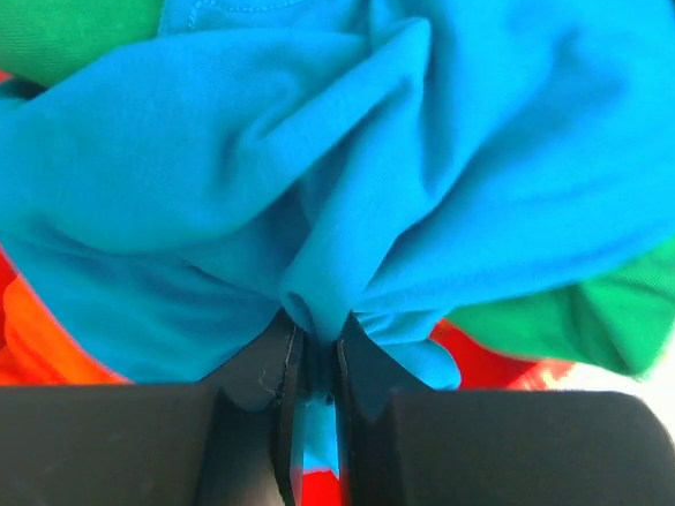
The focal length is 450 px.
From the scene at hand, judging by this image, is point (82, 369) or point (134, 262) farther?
point (82, 369)

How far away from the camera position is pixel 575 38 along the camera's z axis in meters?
0.130

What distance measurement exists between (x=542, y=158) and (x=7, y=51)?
151 mm

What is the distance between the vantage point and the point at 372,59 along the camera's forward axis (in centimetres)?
11.4

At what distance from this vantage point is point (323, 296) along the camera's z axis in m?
0.110

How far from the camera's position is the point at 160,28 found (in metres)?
0.122

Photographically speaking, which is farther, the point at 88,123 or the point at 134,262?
the point at 134,262

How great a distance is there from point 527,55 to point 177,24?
9.8cm

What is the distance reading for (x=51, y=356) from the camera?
0.204m

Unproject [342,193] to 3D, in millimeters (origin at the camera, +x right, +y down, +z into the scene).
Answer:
(1, -15, 113)

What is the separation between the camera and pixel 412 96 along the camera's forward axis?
0.387ft

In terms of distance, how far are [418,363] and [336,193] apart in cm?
6.7

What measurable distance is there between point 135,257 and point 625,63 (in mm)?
151

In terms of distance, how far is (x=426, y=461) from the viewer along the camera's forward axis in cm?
3.2

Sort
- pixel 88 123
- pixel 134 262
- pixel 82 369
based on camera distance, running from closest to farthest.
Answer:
1. pixel 88 123
2. pixel 134 262
3. pixel 82 369

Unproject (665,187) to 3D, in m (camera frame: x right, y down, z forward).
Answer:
(0.097, -0.019, 0.135)

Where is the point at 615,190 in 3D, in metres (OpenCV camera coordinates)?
(0.080, -0.018, 0.132)

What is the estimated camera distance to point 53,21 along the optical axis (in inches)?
4.62

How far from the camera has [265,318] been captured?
0.136m

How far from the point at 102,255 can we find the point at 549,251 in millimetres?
131

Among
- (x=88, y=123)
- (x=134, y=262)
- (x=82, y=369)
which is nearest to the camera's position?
(x=88, y=123)
